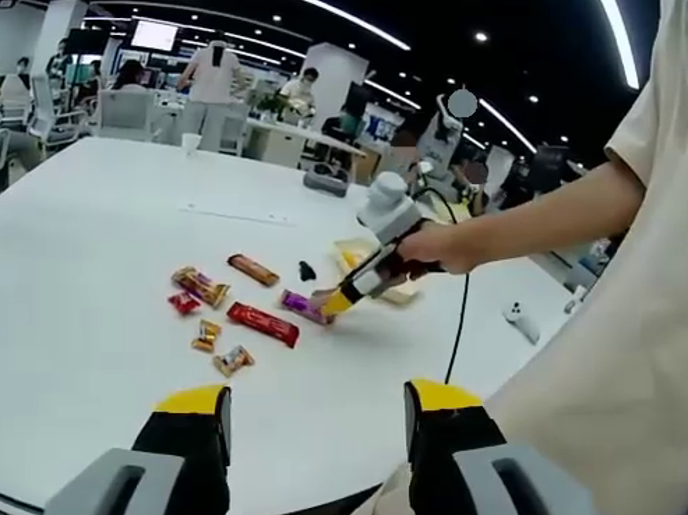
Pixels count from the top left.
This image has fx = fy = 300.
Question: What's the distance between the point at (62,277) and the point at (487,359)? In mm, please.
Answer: Close to 718 mm.

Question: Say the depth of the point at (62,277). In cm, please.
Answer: 26.2 cm or so.

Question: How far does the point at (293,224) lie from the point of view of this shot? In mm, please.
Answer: Estimated at 712 mm.

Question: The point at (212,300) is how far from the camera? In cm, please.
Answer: Somewhere near 36.1 cm.

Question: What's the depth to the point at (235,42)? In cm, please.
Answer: Maybe 480.6 cm.

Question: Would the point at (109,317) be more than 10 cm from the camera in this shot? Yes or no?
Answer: Yes

